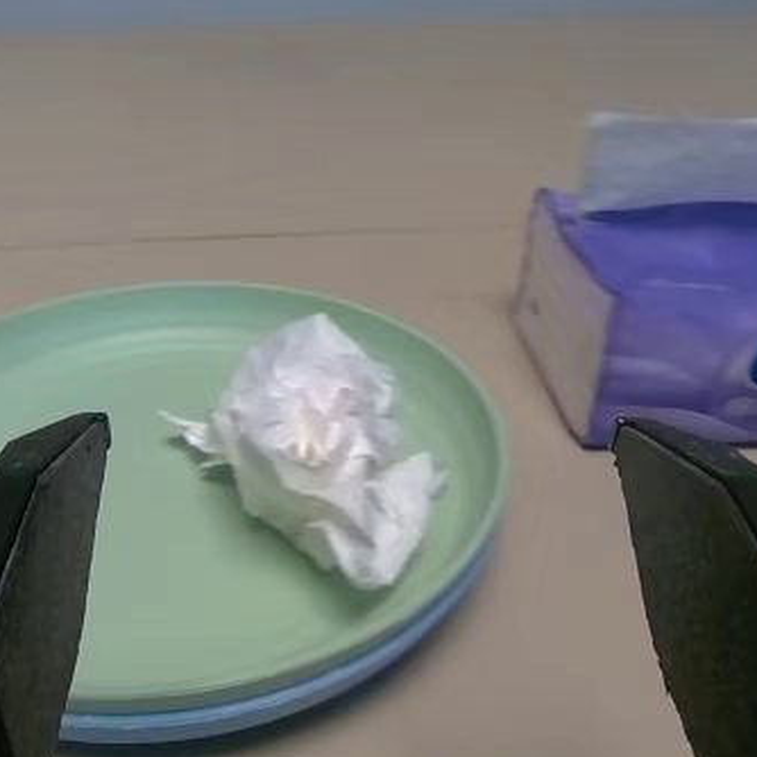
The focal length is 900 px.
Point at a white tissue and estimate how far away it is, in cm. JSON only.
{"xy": [304, 429], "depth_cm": 21.4}
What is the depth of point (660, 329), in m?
0.271
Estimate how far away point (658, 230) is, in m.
0.294
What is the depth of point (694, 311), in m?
0.270
